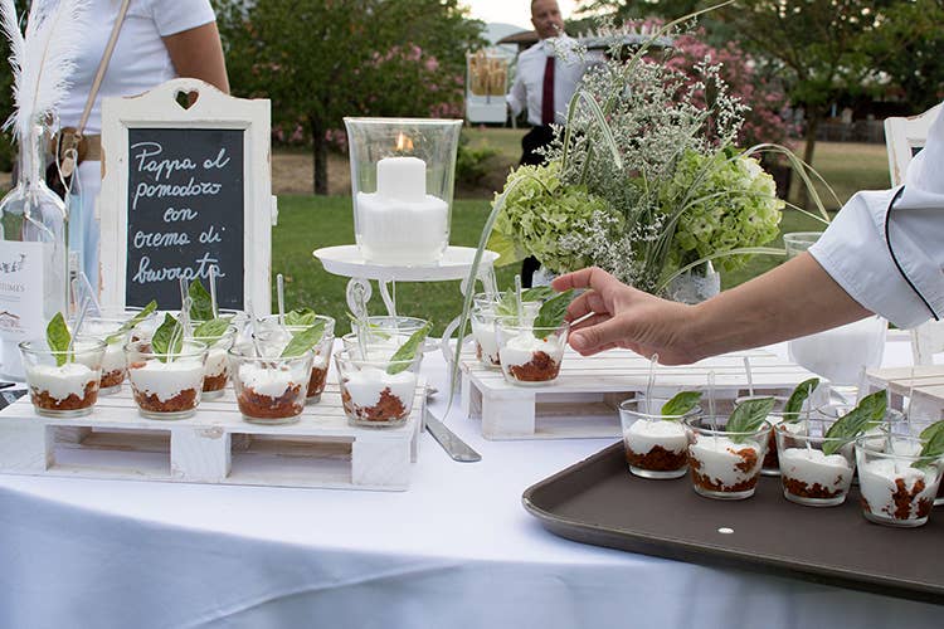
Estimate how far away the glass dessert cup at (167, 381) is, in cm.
148.7
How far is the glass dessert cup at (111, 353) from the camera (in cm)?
162.2
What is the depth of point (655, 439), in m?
1.509
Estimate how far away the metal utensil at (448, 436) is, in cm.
165.5
